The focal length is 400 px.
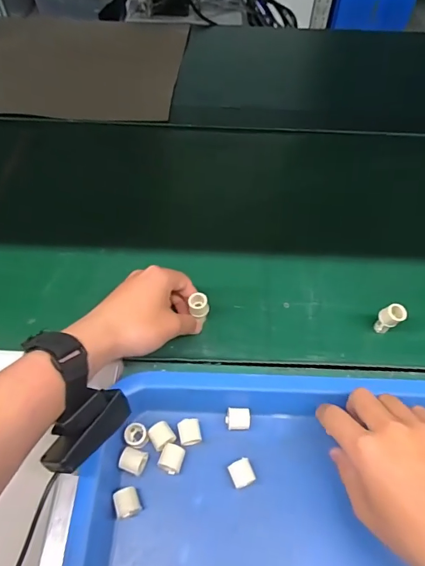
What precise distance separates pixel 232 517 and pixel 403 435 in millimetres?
157

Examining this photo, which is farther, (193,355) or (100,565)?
(193,355)

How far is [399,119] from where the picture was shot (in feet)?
3.634

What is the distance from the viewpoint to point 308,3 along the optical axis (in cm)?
185.4

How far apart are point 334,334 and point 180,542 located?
0.813ft

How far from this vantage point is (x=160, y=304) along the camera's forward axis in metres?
0.374

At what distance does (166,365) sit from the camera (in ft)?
1.377

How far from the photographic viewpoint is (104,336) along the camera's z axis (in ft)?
1.078

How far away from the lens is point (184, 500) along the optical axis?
1.123 ft

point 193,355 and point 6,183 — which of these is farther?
point 6,183

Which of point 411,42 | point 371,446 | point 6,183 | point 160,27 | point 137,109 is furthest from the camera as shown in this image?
point 411,42

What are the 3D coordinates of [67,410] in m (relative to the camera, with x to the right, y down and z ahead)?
(-0.107, 0.095, 0.302)

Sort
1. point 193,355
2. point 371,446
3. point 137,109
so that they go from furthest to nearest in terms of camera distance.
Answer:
point 137,109
point 193,355
point 371,446

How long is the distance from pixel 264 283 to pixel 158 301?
0.522 ft

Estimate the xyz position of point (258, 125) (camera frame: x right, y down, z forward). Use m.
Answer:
(0.077, -0.267, 0.682)

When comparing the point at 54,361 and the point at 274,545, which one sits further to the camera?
the point at 274,545

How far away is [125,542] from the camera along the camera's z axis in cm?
32.5

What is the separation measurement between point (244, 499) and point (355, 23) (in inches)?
86.05

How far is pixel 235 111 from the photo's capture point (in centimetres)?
69.4

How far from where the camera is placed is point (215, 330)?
1.456 feet

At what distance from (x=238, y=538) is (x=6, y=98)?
754mm

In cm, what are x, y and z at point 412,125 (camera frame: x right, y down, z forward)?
(55.2, -43.4, 110.8)

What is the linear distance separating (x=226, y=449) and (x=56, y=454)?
5.62 inches
